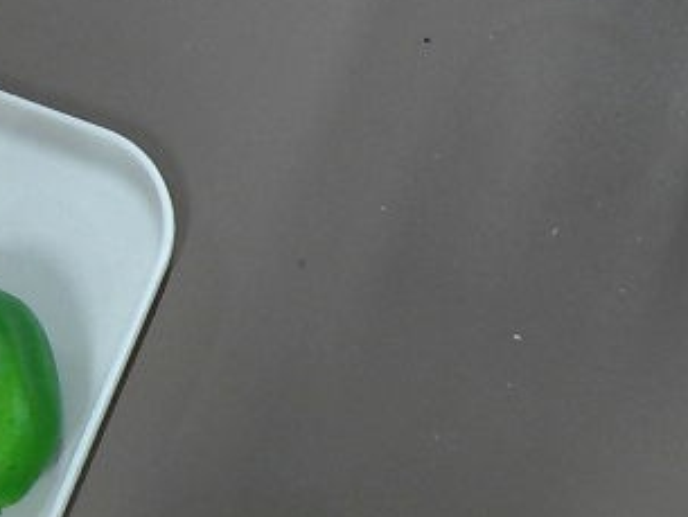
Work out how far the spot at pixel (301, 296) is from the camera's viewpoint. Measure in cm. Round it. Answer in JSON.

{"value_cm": 35}

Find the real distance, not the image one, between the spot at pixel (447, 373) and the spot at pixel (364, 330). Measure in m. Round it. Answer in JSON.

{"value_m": 0.03}

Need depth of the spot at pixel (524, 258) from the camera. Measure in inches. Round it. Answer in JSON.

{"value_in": 13}

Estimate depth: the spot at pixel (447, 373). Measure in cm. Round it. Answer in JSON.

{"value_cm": 33}

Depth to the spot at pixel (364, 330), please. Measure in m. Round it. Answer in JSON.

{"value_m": 0.34}

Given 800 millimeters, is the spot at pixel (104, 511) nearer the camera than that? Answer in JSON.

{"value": true}

